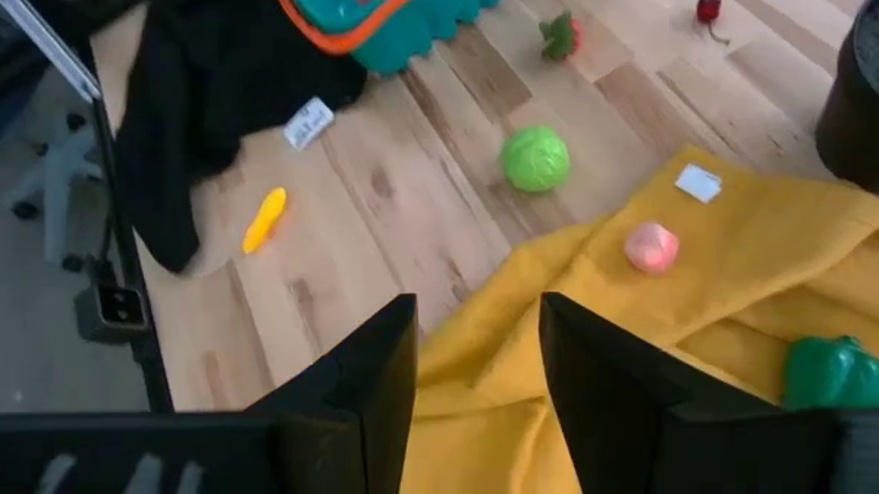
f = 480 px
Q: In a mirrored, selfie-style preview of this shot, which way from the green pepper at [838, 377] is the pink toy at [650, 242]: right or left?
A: Right
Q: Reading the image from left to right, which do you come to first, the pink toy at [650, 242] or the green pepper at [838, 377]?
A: The pink toy
